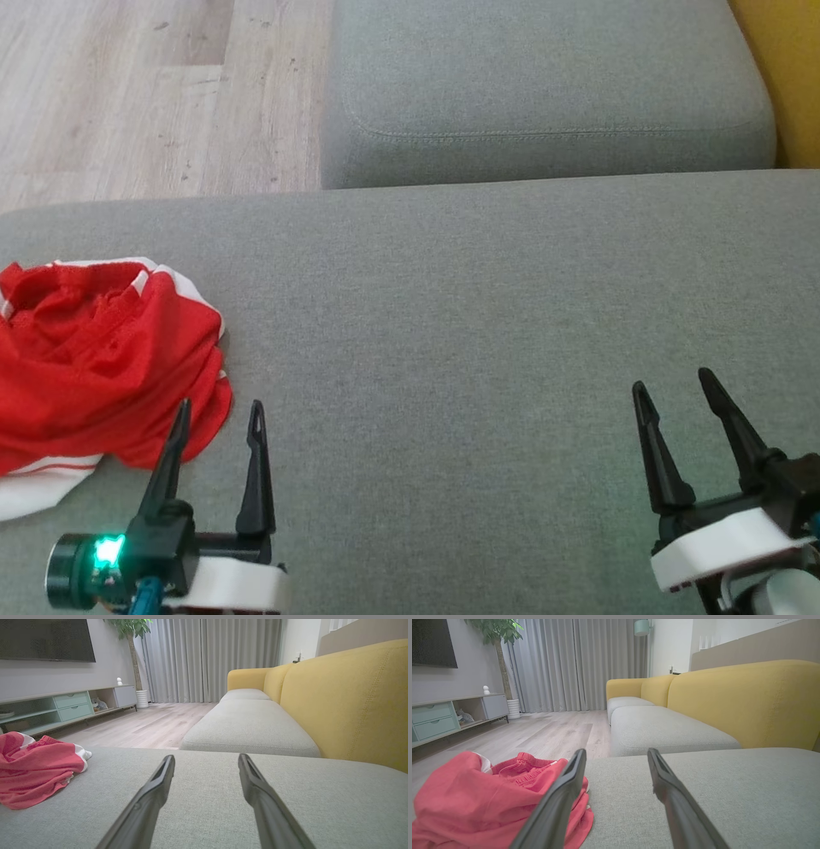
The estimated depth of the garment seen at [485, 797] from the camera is 0.16 m.
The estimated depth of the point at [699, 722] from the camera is 0.92 m.
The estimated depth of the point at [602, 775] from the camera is 0.36 m.
